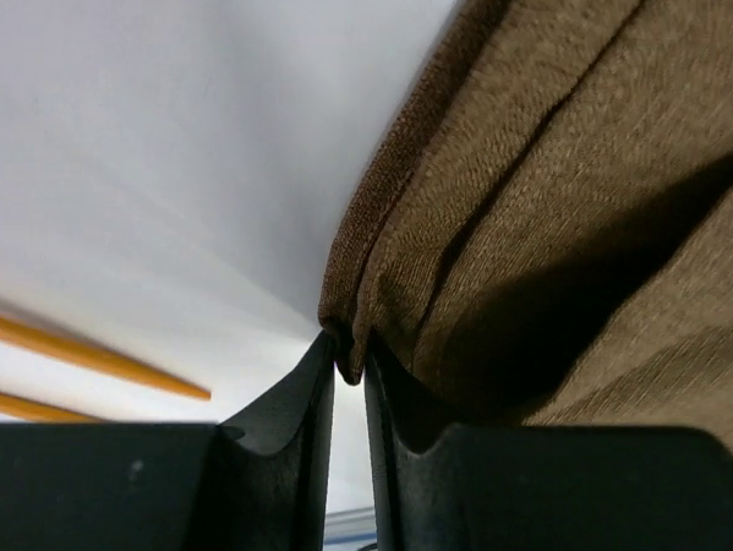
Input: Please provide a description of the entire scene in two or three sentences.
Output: A folded brown textile occupies the right side of the view, and the tips of a dark gripper meet at its lower corner. The background is a plain white surface. On the left, two narrow orange objects with tapered ends extend into view.
Input: what depth is the utensils near [89, 353] at
(Unit: millimetres)
Output: about 148 mm
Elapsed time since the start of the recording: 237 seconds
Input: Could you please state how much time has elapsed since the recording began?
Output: The elapsed time is 237 seconds.
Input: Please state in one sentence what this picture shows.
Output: The picture shows a dark two-fingered gripper at the edge of a folded brown cloth on a white surface, with slender orange objects to the left.
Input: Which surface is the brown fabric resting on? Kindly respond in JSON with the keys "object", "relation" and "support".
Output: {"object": "brown fabric", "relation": "on", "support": "white surface"}
Input: Pick the nearer of the surface at [438, 347] and the napkin near [553, 169].
Output: the napkin near [553, 169]
Input: I'm trying to figure out if the surface at [692, 300] or the surface at [600, 63] is closer to the camera. Which?
Output: the surface at [600, 63]
